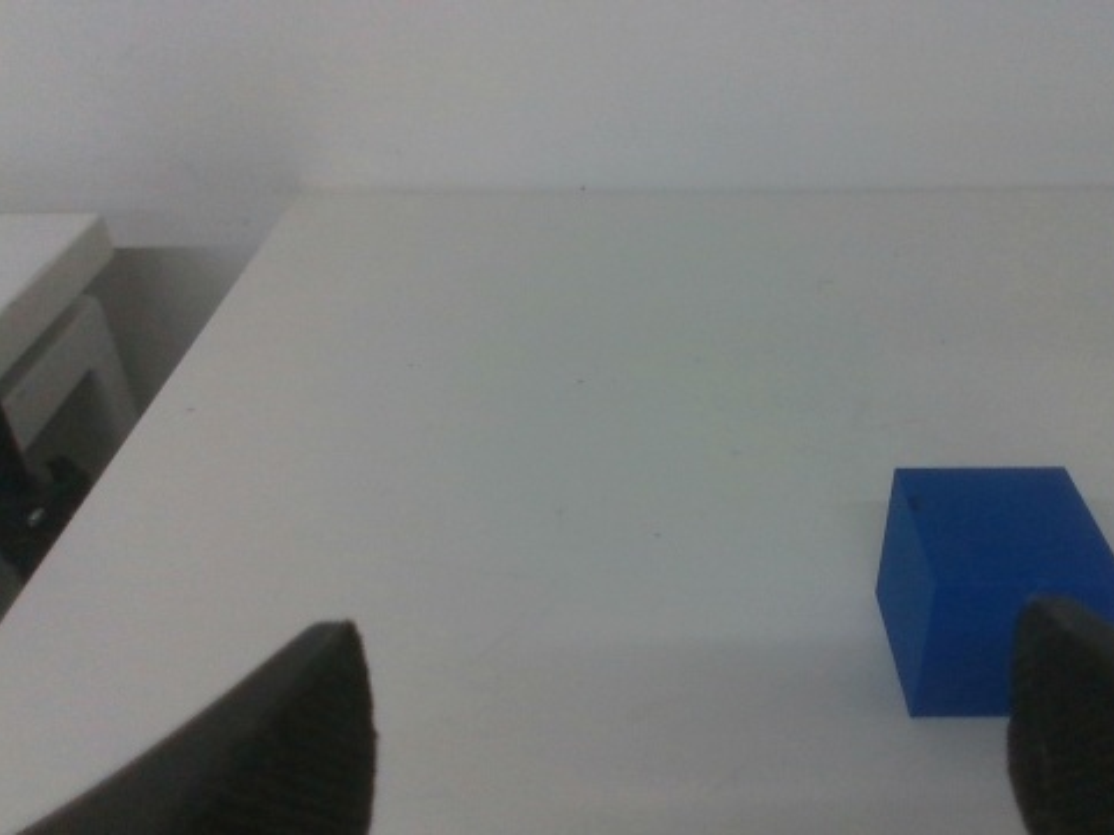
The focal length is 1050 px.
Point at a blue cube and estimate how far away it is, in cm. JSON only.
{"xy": [1001, 587], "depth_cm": 26.6}
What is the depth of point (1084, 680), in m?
0.10
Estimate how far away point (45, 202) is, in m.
0.62
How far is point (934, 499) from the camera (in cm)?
29.5
